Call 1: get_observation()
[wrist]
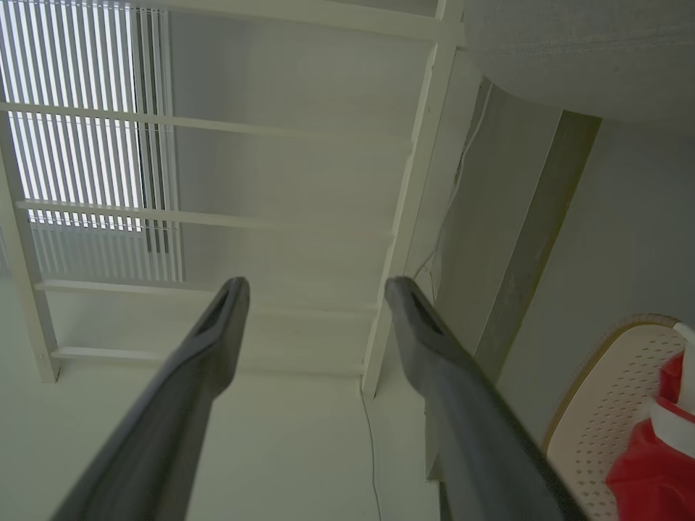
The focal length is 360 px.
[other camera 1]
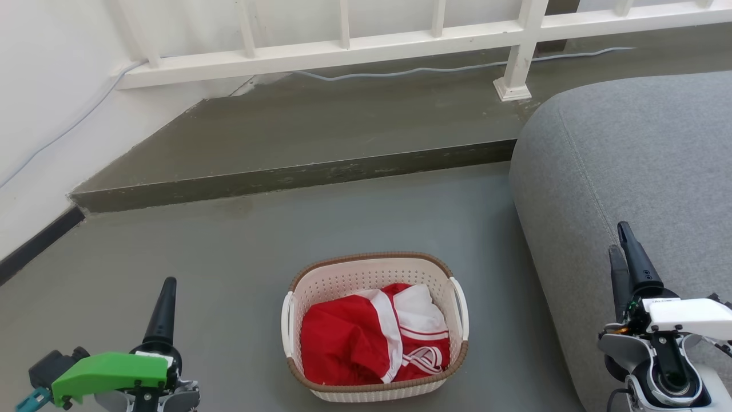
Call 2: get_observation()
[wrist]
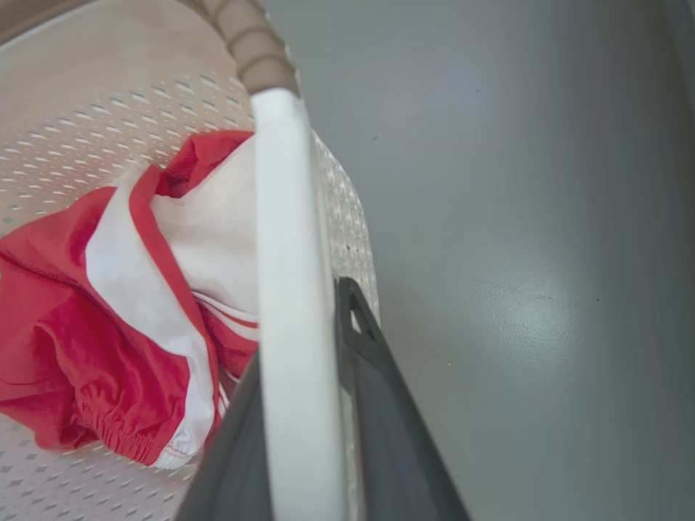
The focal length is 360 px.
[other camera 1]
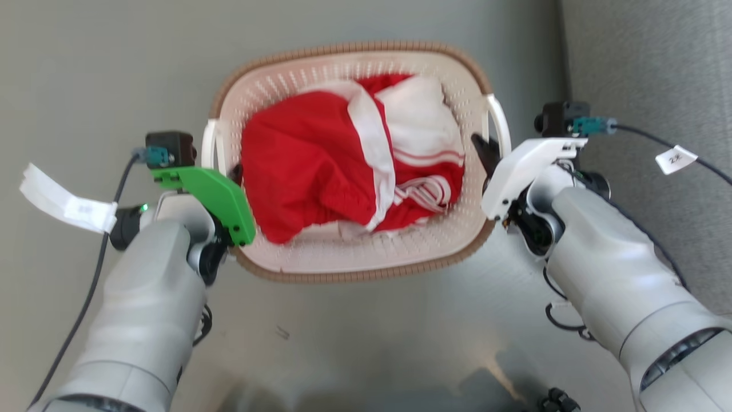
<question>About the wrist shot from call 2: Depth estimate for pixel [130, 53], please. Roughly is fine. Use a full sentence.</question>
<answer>The distance between the lens and pixel [130, 53] is 0.11 meters.</answer>
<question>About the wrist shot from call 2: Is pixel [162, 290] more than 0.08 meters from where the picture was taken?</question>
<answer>Yep.</answer>
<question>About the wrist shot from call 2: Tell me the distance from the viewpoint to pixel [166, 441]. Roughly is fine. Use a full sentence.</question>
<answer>Pixel [166, 441] has a depth from the camera of 0.16 meters.</answer>
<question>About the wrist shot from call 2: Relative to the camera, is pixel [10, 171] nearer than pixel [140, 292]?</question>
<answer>Nope.</answer>
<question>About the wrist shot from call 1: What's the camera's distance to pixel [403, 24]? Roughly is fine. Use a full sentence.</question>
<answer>From where the picture was taken, pixel [403, 24] is about 0.63 meters away.</answer>
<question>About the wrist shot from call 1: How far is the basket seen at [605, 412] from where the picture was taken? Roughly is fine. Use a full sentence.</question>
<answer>Measured from the camera, the basket seen at [605, 412] is 0.46 meters away.</answer>
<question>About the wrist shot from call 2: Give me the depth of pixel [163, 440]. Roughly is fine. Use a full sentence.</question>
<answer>Looking through the camera, pixel [163, 440] is about 0.16 meters away.</answer>
